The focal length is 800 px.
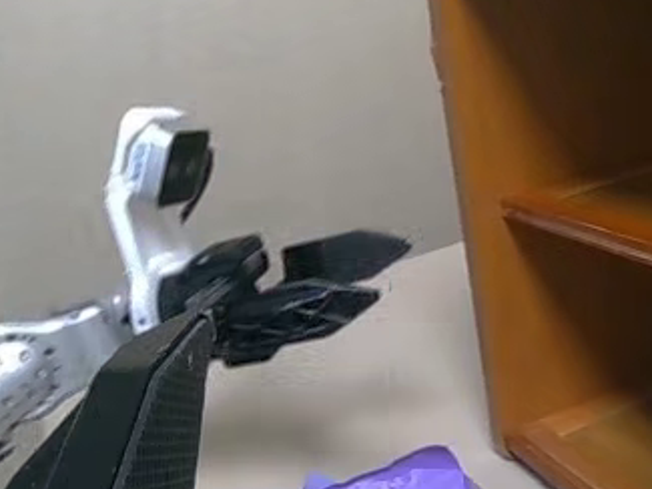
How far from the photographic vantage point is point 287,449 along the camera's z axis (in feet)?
1.549

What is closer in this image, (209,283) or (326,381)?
(209,283)

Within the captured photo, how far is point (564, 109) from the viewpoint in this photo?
0.379m

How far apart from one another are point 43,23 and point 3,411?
566 mm

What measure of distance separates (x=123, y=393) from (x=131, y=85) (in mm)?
834

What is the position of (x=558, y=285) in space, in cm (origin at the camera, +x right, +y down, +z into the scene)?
(12.0, 2.1, 39.7)

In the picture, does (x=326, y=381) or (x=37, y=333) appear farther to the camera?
(x=326, y=381)

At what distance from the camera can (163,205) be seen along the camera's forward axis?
15.43 inches

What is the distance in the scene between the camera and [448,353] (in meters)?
0.539

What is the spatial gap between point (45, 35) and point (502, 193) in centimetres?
63.1

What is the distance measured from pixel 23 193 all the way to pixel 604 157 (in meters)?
0.673

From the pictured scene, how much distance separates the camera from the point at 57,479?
0.074 metres

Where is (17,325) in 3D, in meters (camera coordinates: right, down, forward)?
(-0.154, 0.041, 0.404)

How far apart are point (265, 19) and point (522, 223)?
589 mm

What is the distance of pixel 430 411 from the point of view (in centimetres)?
47.9

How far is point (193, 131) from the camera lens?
39.3 centimetres

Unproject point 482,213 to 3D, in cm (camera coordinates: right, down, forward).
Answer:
(7.6, -1.5, 37.7)

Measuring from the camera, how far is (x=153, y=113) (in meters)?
0.387

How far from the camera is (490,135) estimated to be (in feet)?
1.216

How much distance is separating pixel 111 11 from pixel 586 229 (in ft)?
2.196
